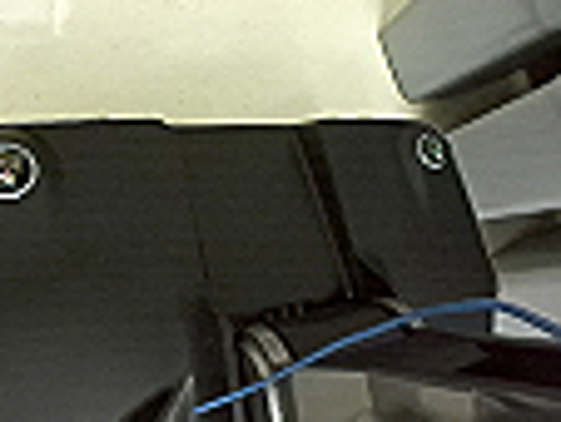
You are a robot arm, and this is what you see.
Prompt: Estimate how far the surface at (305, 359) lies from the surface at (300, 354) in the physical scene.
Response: around 4.3 centimetres

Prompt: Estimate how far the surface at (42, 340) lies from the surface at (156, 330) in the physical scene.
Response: around 10.0 centimetres

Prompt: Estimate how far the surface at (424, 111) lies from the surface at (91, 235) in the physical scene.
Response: around 89.1 centimetres

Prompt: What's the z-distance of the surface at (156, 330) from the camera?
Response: around 42.4 centimetres

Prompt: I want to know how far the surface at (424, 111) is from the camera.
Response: around 109.9 centimetres

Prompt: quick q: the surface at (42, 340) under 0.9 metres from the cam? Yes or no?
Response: yes

